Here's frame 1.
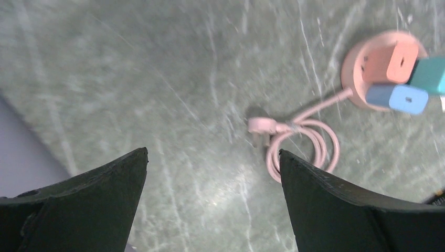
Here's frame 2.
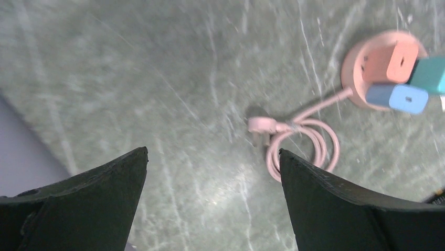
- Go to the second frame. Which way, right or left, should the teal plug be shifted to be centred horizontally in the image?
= left
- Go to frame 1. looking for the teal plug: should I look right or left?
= right
